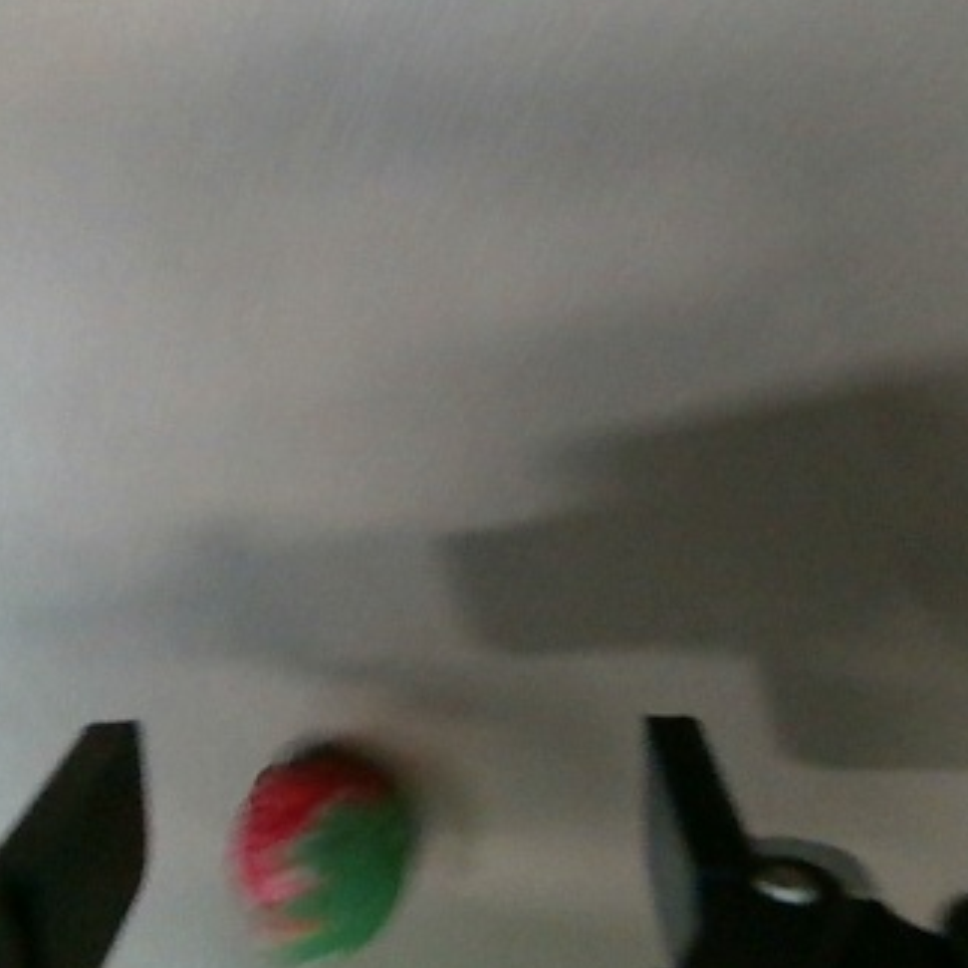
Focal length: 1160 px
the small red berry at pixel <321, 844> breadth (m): 0.03
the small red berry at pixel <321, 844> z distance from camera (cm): 19
